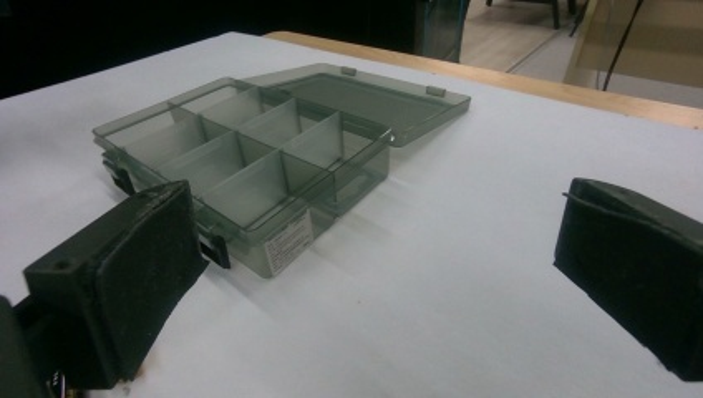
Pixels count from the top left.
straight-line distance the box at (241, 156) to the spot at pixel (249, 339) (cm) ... 14.4
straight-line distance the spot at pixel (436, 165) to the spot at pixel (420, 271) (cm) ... 11.1
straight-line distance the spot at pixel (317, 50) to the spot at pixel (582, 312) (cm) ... 47.5
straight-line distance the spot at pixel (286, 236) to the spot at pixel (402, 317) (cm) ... 7.5
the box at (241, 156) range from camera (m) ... 0.277
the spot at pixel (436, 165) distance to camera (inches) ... 11.4
